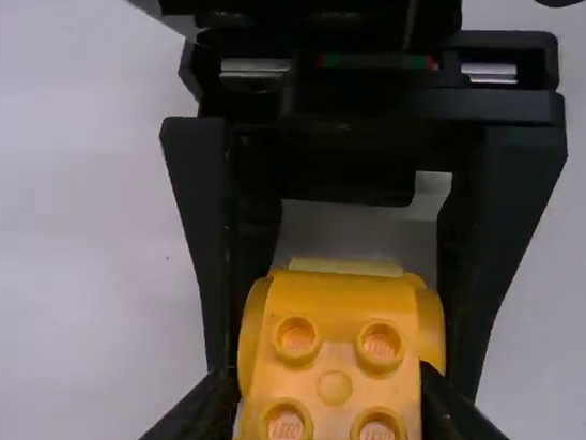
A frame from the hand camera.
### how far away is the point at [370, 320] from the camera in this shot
~87 mm

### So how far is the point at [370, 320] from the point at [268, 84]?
~69 mm

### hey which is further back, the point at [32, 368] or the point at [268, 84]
the point at [32, 368]

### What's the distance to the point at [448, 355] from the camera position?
~103 mm

